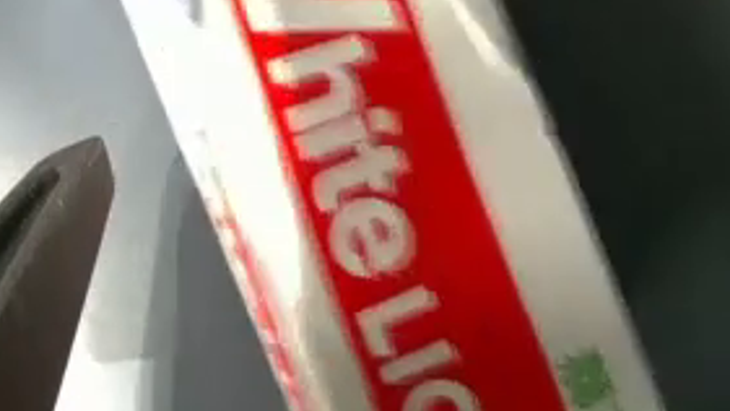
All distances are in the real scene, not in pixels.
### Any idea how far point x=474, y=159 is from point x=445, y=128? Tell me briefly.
Point x=474, y=159 and point x=445, y=128 sit about 6 mm from each other.

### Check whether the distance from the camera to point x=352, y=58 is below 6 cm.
no

